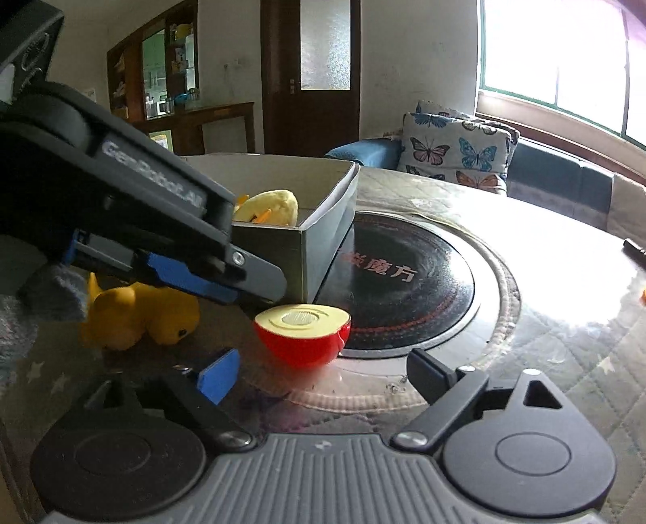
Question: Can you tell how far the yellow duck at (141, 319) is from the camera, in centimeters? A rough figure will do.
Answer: Its depth is about 17 cm.

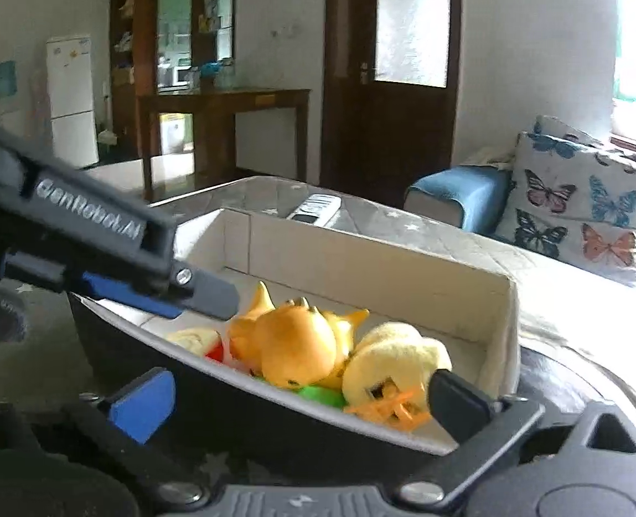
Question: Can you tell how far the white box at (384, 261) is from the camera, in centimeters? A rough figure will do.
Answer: Its depth is about 34 cm.

